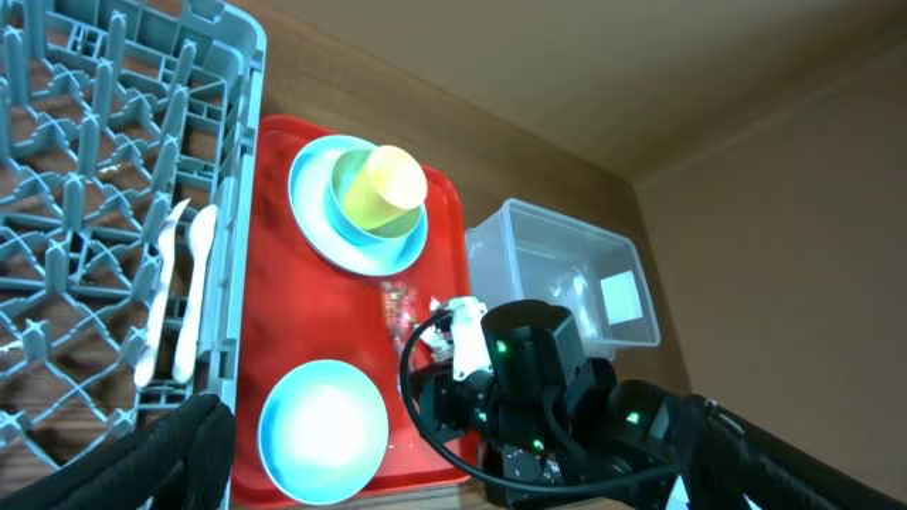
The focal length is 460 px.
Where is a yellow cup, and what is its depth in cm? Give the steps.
Pixel: (389, 189)
Opposite edges: (352, 222), (414, 159)
Size in pixels = √((414 − 352)² + (222 − 159)²) = 88 px
True size ≈ 9.9 cm
Distance from the camera = focal length × true size ÷ size in pixels = 460 × 9.9 ÷ 88 = 51.8 cm
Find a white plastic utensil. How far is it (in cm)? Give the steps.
Pixel: (206, 220)
Opposite edges: (179, 381), (205, 209)
Size in pixels = √((205 − 179)² + (381 − 209)²) = 174 px
True size ≈ 14.8 cm
Distance from the camera = focal length × true size ÷ size in pixels = 460 × 14.8 ÷ 174 = 39.1 cm
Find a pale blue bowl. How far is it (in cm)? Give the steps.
Pixel: (322, 425)
Opposite edges: (258, 432), (387, 432)
Size in pixels = 387 − 258 = 129 px
True size ≈ 11.3 cm
Distance from the camera = focal length × true size ÷ size in pixels = 460 × 11.3 ÷ 129 = 40.3 cm
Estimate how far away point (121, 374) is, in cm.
35.4
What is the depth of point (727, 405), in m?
0.862
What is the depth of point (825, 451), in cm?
73.8
